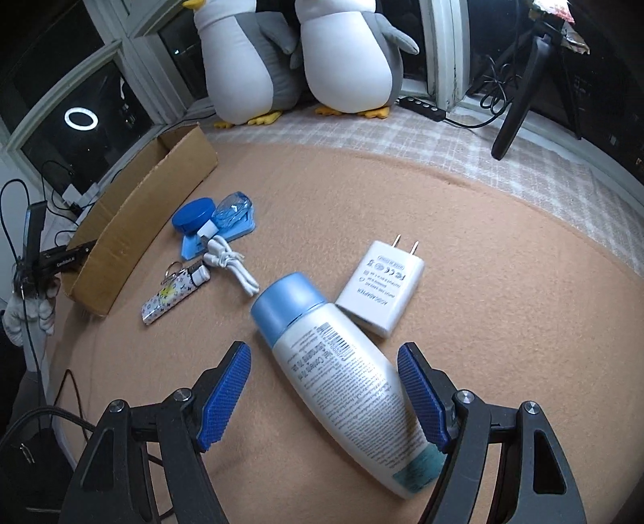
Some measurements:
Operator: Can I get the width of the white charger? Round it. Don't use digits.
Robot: three centimetres
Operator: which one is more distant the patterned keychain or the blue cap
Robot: the patterned keychain
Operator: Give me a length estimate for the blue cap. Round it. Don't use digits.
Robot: four centimetres
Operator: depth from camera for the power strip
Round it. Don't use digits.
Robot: twenty-four centimetres
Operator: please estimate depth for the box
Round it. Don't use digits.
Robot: twenty-two centimetres
